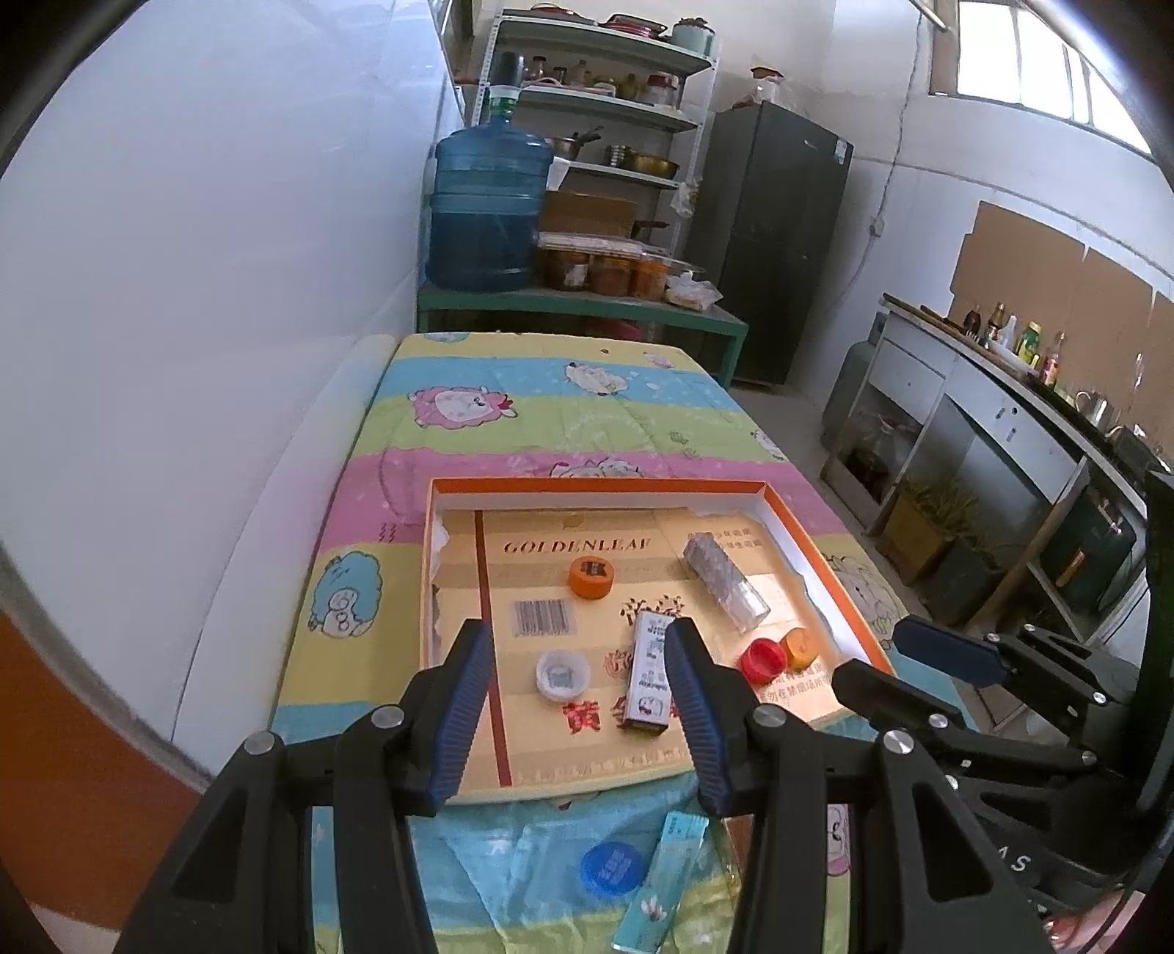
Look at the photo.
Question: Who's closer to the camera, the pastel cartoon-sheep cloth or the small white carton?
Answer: the small white carton

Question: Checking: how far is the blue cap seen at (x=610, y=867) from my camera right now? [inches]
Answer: 6.4 inches

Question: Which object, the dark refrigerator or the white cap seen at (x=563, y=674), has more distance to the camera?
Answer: the dark refrigerator

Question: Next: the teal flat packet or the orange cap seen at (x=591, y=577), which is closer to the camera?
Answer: the teal flat packet

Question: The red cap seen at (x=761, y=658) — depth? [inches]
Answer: 10.8 inches

